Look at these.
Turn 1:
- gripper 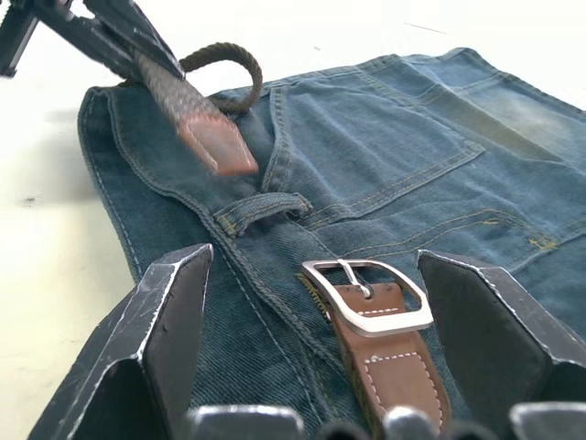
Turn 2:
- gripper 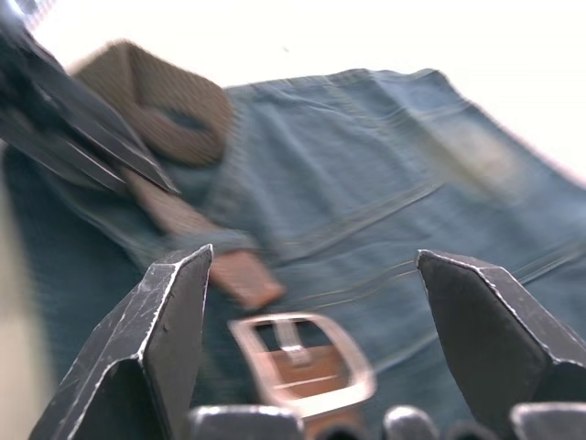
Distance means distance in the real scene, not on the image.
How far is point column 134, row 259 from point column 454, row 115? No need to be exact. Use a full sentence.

The actual distance between point column 134, row 259 and point column 454, row 115 is close to 38 centimetres.

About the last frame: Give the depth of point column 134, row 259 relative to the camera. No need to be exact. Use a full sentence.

Seen from the camera, point column 134, row 259 lies at a depth of 14 centimetres.

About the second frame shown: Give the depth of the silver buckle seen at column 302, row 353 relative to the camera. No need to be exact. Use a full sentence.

Measured from the camera, the silver buckle seen at column 302, row 353 is 14 centimetres away.

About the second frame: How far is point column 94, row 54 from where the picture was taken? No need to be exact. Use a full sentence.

Point column 94, row 54 lies at roughly 16 centimetres from the camera.

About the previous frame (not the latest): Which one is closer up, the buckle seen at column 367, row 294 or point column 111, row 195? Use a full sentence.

In the comparison between the buckle seen at column 367, row 294 and point column 111, row 195, the closer to the camera is the buckle seen at column 367, row 294.

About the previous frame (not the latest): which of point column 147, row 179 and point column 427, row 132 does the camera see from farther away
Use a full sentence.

Seen from the camera, of point column 147, row 179 and point column 427, row 132 the further one is point column 427, row 132.

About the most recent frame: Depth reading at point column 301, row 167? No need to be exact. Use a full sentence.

Looking through the camera, point column 301, row 167 is about 24 centimetres away.

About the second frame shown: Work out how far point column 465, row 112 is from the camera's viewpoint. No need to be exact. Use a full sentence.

The distance from the camera to point column 465, row 112 comes out to 42 centimetres.

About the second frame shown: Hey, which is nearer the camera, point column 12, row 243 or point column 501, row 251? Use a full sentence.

Of point column 12, row 243 and point column 501, row 251, the camera is closer to point column 12, row 243.

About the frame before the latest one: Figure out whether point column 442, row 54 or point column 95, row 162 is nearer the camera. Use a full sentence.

From the camera's viewpoint, the closer of point column 95, row 162 and point column 442, row 54 is point column 95, row 162.

